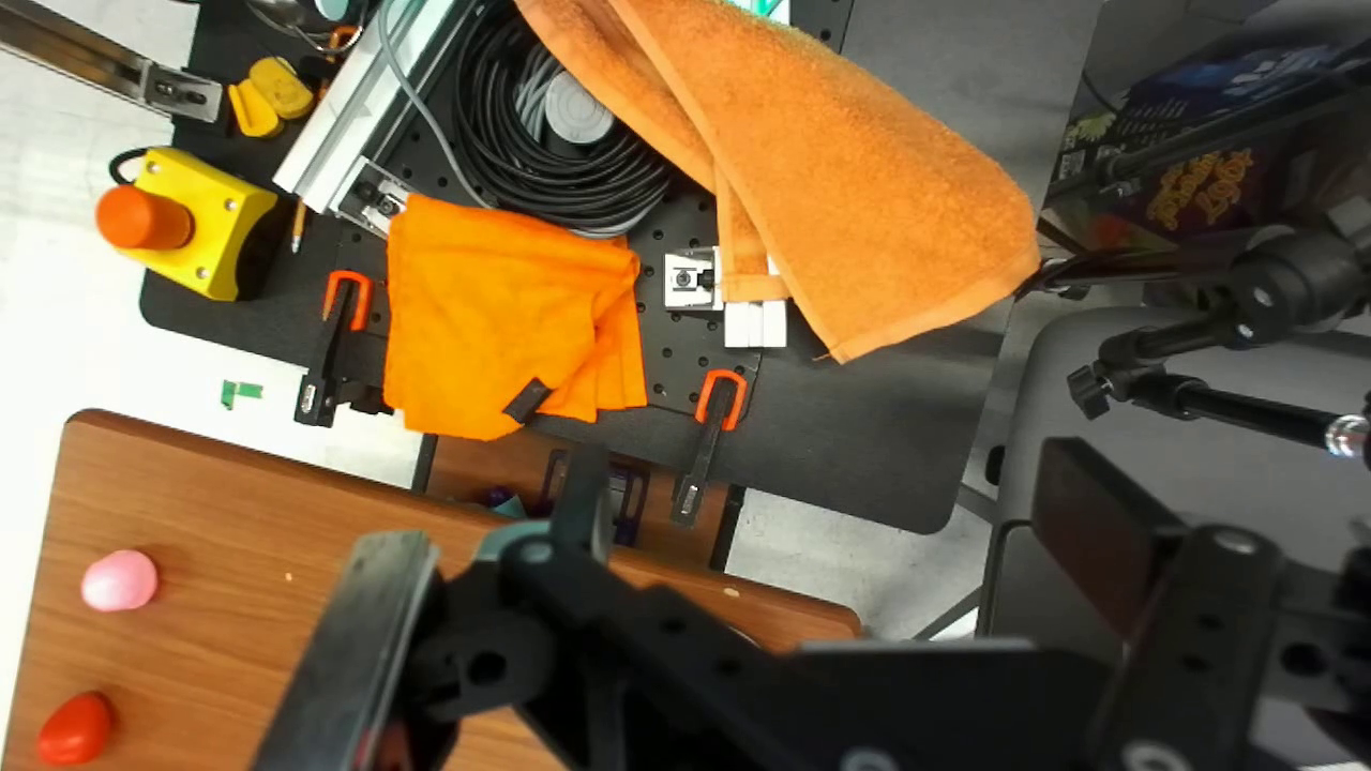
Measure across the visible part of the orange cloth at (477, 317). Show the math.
True size ≈ 16.5 cm
Edges: (391, 315), (637, 321)
Apparent size = √((637 − 391)² + (321 − 315)²) = 246 px
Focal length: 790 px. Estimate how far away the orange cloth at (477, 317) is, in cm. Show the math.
Distance = focal length × true size ÷ apparent size = 790 × 16.5 ÷ 246 = 53.0 cm
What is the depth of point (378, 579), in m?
0.105
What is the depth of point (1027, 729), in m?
0.083
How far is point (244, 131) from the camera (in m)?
0.548
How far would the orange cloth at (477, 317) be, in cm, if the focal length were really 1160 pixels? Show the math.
Distance = focal length × true size ÷ apparent size = 1160 × 16.5 ÷ 246 = 77.8 cm
